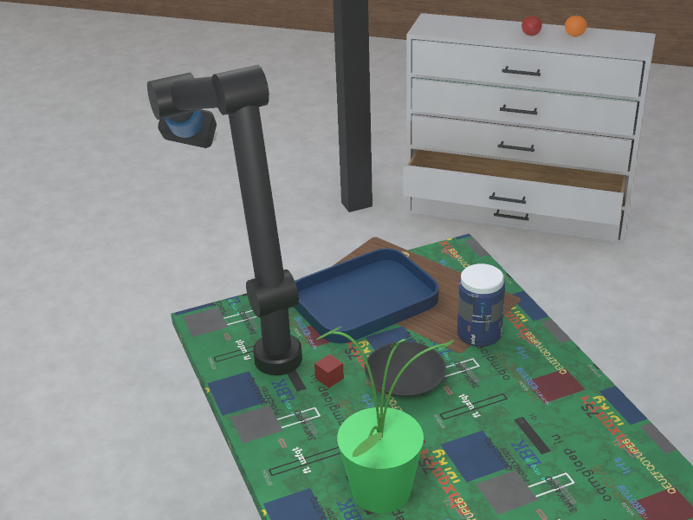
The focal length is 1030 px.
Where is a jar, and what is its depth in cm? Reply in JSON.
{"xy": [481, 305], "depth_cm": 183.1}
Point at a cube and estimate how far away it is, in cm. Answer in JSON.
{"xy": [329, 371], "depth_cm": 179.7}
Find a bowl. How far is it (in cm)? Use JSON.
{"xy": [413, 376], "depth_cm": 182.6}
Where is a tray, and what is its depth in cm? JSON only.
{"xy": [365, 295], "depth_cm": 203.0}
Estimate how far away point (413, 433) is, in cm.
155.0
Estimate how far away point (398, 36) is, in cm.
504.3
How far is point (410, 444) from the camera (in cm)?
153.3
